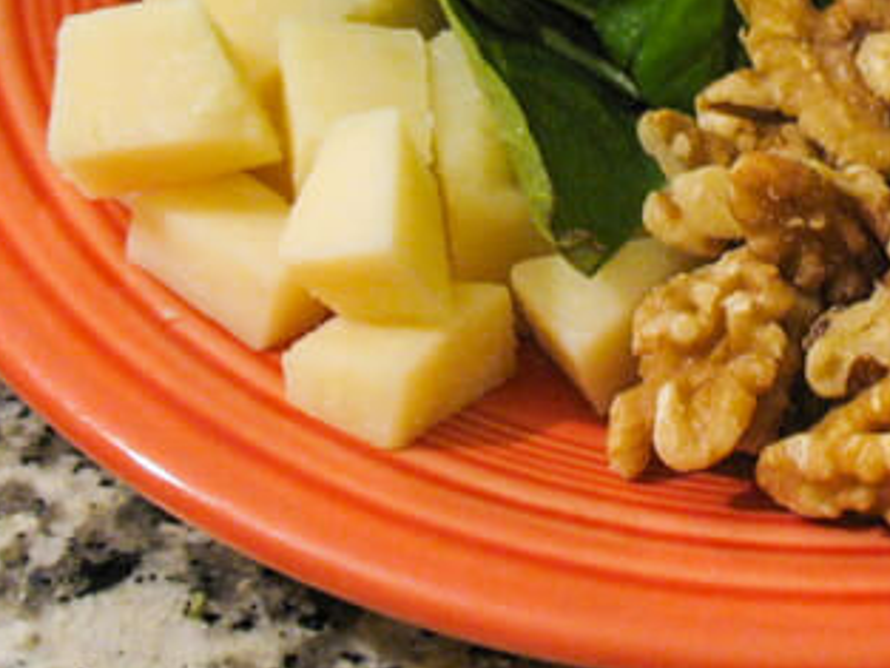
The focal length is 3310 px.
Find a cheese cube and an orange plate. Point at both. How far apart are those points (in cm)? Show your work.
Cheese cube: at (476, 171), depth ≈ 44.5 cm
Orange plate: at (717, 550), depth ≈ 40.8 cm
Difference across the image ≈ 5.6 cm
Depth difference = 44.5 - 40.8 = 3.7 cm
Straight-line distance = sqrt(difference across the image^2 + depth difference^2) = sqrt(5.6^2 + 3.7^2) = 6.7 cm
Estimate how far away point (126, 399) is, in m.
0.420
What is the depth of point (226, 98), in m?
0.441
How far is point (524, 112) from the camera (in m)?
0.454
